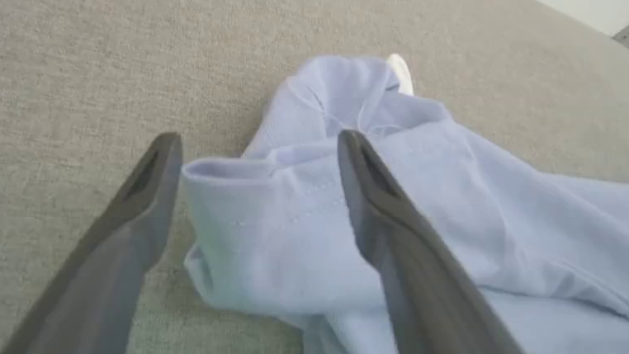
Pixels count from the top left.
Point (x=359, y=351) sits 162 mm from the camera.
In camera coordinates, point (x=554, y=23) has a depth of 503 mm.
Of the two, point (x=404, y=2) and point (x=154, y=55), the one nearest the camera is point (x=154, y=55).
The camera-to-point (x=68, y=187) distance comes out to 151 mm.
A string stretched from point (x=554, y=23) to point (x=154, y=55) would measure 496 mm.
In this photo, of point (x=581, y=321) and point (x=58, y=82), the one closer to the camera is point (x=58, y=82).
